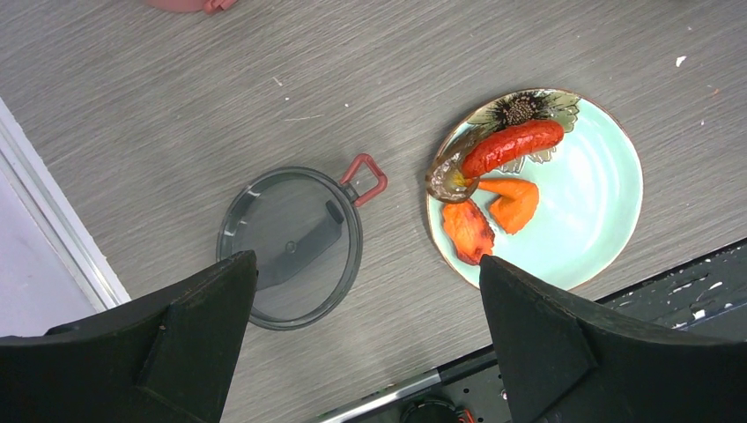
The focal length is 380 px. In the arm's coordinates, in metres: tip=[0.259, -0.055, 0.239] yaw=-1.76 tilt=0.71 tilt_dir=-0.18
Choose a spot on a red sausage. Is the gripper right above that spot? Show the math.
Red sausage: pixel (525, 138)
Going straight down, the gripper lands at: (372, 202)
Error right in the picture ≈ 0.131 m
Error up in the picture ≈ 0.053 m
Picture right, in the arm's axes = (cos(yaw), sin(yaw)) = (cos(-1.76), sin(-1.76)) = (-0.188, -0.982)
Picture up, in the arm's axes = (-sin(yaw), cos(yaw)) = (0.982, -0.188)
Move = error right × picture right + error up × picture up = 0.131 × (-0.188, -0.982) + 0.053 × (0.982, -0.188) = (0.027, -0.139) m
New position = tip + move = (0.259, -0.055) + (0.027, -0.139) = (0.286, -0.194) m
Distance to move = √(0.027² + (-0.139)²) = 0.142 m
Lined up (within 0.02 m)? 0.142 ≥ 0.02, so no
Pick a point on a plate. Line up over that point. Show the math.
Plate: pixel (572, 240)
Going straight down, the gripper lands at: (372, 202)
Error right in the picture ≈ 0.196 m
Error up in the picture ≈ -0.044 m
Picture right, in the arm's axes = (cos(yaw), sin(yaw)) = (cos(-1.76), sin(-1.76)) = (-0.188, -0.982)
Picture up, in the arm's axes = (-sin(yaw), cos(yaw)) = (0.982, -0.188)
Move = error right × picture right + error up × picture up = 0.196 × (-0.188, -0.982) + (-0.044) × (0.982, -0.188) = (-0.080, -0.184) m
New position = tip + move = (0.259, -0.055) + (-0.080, -0.184) = (0.179, -0.239) m
Distance to move = √((-0.080)² + (-0.184)²) = 0.201 m
Already lined up (within 0.02 m)? 0.201 ≥ 0.02, so no
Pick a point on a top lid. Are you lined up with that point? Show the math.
Top lid: pixel (292, 220)
Going straight down, the gripper lands at: (372, 202)
Error right in the picture ≈ -0.081 m
Error up in the picture ≈ -0.025 m
Picture right, in the arm's axes = (cos(yaw), sin(yaw)) = (cos(-1.76), sin(-1.76)) = (-0.188, -0.982)
Picture up, in the arm's axes = (-sin(yaw), cos(yaw)) = (0.982, -0.188)
Move = error right × picture right + error up × picture up = -0.081 × (-0.188, -0.982) + (-0.025) × (0.982, -0.188) = (-0.009, 0.084) m
New position = tip + move = (0.259, -0.055) + (-0.009, 0.084) = (0.250, 0.029) m
Distance to move = √((-0.009)² + 0.084²) = 0.084 m
Lined up (within 0.02 m)? 0.084 ≥ 0.02, so no
